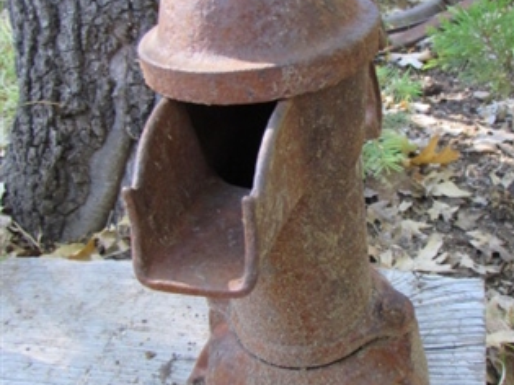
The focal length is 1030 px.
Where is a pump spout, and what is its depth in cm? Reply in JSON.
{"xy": [212, 194], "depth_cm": 78.1}
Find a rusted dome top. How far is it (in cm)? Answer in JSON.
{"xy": [253, 0], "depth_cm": 67.9}
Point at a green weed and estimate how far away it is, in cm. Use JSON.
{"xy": [493, 41], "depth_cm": 163.9}
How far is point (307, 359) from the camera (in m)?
0.837
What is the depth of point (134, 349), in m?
0.963
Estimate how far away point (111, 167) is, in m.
1.271
